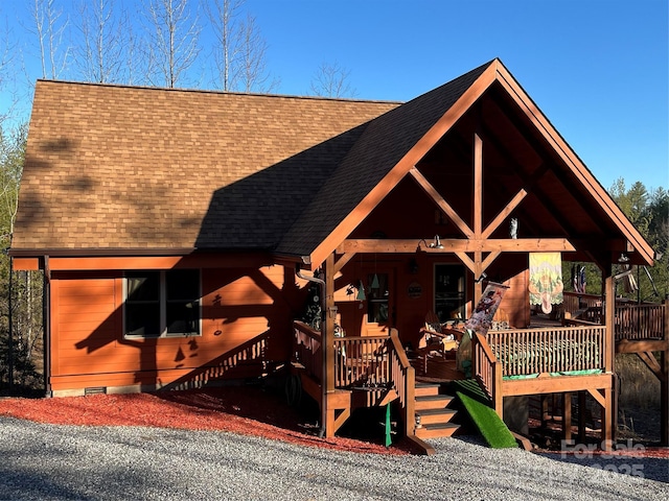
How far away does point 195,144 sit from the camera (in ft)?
49.6

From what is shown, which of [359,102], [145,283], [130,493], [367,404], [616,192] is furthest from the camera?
[616,192]

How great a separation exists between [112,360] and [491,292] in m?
8.11

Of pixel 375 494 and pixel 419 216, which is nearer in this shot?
pixel 375 494

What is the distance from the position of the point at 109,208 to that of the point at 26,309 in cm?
1295

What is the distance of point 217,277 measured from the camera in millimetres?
13141

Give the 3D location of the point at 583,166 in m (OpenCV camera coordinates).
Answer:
(4.81, -1.62, 11.03)

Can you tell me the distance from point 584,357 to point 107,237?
33.8 feet

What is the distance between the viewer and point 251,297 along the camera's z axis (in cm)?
1338

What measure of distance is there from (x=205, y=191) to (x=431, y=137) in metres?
6.11

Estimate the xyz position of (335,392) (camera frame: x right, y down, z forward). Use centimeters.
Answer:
(1, 255, 1023)

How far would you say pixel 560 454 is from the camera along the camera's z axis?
10.6 meters

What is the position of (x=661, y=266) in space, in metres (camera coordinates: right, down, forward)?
(17.39, 0.86, 30.42)

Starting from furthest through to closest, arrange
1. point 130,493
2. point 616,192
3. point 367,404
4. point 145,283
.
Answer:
point 616,192 → point 145,283 → point 367,404 → point 130,493

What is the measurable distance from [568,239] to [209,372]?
330 inches

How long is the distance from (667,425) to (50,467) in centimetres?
1457

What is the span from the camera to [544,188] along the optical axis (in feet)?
40.4

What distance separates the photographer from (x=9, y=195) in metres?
23.1

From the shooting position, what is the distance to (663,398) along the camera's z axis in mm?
14609

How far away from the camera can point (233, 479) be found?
25.4 feet

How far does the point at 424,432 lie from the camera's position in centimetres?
1020
